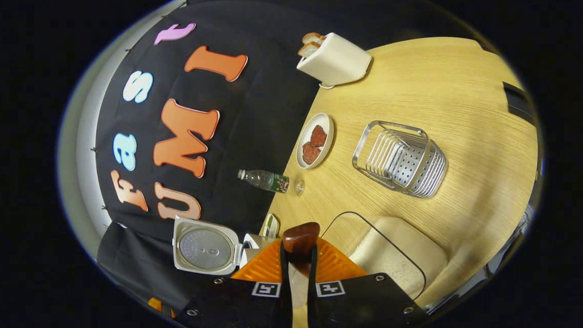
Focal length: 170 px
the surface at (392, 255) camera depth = 7 inches.
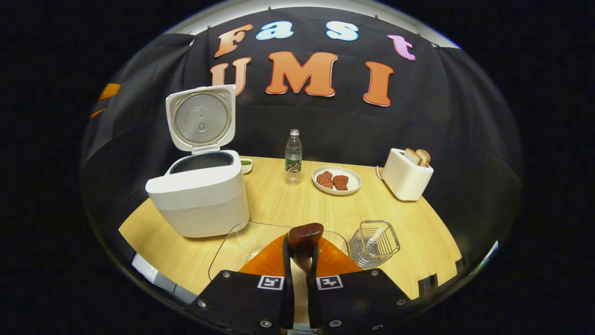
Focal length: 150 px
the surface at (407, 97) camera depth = 23 inches.
